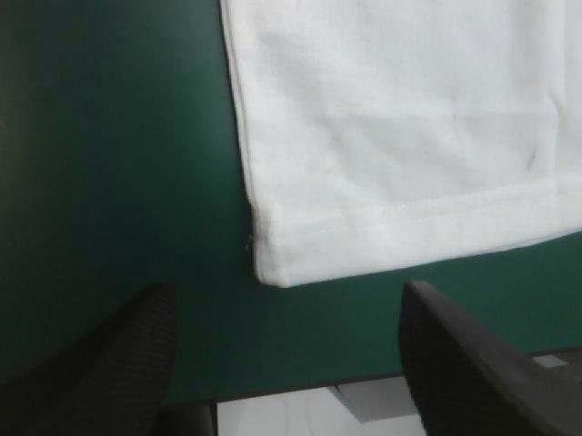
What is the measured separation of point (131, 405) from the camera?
90mm

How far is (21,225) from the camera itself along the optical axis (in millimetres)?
135

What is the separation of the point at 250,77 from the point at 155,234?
60 mm

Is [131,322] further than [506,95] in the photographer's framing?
No

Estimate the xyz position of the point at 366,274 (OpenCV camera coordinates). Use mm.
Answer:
(30, 30, 171)

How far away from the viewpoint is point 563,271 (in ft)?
0.638

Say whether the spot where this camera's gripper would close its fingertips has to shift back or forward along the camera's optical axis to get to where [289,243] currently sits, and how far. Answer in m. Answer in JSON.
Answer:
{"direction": "forward", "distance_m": 0.037}

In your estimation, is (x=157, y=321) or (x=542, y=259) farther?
(x=542, y=259)

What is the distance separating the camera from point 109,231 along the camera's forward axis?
0.469ft

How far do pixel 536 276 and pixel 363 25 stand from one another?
128 millimetres

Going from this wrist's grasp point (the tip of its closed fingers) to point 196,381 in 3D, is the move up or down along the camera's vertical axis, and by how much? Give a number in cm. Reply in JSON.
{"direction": "down", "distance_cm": 3.6}

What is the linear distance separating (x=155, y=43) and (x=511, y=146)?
13.4 cm

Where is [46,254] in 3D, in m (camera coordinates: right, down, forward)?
(-0.075, 0.018, 0.141)

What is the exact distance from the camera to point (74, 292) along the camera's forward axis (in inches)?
5.76

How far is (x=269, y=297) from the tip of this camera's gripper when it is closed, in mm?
44

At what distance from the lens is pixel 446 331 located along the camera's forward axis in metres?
0.091

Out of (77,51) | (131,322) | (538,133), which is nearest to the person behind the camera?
(131,322)

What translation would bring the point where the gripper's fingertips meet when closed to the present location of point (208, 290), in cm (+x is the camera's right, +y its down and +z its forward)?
(-2.9, 0.2, 3.7)

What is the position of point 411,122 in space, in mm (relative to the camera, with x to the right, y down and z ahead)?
(44, -26, 162)

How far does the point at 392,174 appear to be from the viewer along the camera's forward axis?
16.6cm

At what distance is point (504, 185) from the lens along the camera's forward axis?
178mm

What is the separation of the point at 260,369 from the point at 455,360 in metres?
0.097

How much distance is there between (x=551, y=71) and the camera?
0.170m

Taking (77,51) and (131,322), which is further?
(77,51)

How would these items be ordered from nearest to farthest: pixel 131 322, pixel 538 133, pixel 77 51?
pixel 131 322 < pixel 77 51 < pixel 538 133

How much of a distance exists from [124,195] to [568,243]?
178 millimetres

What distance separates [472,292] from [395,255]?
4.2 cm
